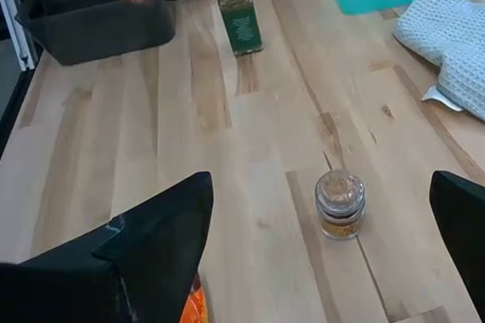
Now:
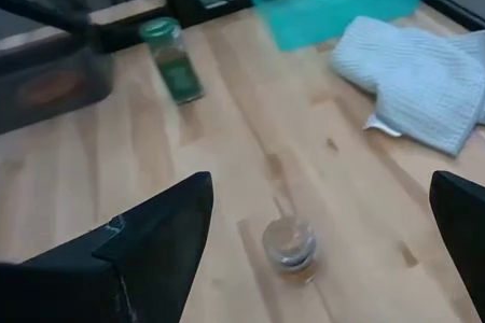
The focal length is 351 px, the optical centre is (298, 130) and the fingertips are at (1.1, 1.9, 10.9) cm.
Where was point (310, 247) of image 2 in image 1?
[359, 203]
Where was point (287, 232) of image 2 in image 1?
[339, 183]
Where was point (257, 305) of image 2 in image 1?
[299, 251]
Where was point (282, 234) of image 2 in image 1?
[335, 184]
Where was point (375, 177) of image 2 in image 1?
[429, 148]
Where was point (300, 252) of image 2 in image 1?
[348, 206]
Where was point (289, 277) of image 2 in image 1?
[334, 228]
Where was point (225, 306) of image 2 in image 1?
[269, 246]
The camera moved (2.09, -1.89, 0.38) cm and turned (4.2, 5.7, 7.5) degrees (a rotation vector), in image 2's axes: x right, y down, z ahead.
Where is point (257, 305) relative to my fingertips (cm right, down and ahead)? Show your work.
Same point in image 1: (299, 251)
Lens distortion: small
Without the rotation = (299, 251) rotated by (-4.2, -5.7, -7.5) degrees = (282, 282)
Parallax in x = 282 − 257 = 25 px
Pixels from centre = 282 − 298 = -16 px
Depth = (focal length × move right − pixels from centre × move ahead) / parallax = (351 × 2.09 − (-16) × 0.38) / 25 = (733.59 − (-6.08)) / 25 = 739.67 / 25 = 29.6 cm
Right of the camera = (x − centre x) × depth / focal length = (257 − 298) × 29.6 / 351 = -3.5 cm
Down from the camera = (y − centre y) × depth / focal length = (305 − 130) × 29.6 / 351 = 14.8 cm
Offset = (right, down, depth) − fingertips = (-3.5, 14.8, 29.6) − (1.1, 1.9, 10.9) = (-4.6, 12.9, 18.7) cm
Between the fingers? no
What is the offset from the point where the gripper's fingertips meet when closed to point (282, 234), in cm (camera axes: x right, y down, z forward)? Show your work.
Same point in image 1: (335, 184)
Lens distortion: small
Without the rotation = (335, 184) rotated by (-4.2, -5.7, -7.5) degrees = (309, 207)
Parallax in x = 309 − 282 = 27 px
Pixels from centre = 309 − 298 = 11 px
Depth = (focal length × move right − pixels from centre × move ahead) / parallax = (351 × 2.09 − 11 × 0.38) / 27 = (733.59 − 4.18) / 27 = 729.41 / 27 = 27.0 cm
Right of the camera = (x − centre x) × depth / focal length = (282 − 298) × 27.0 / 351 = -1.2 cm
Down from the camera = (y − centre y) × depth / focal length = (234 − 130) × 27.0 / 351 = 8.0 cm
Offset = (right, down, depth) − fingertips = (-1.2, 8.0, 27.0) − (1.1, 1.9, 10.9) = (-2.3, 6.1, 16.1) cm
Between the fingers? no
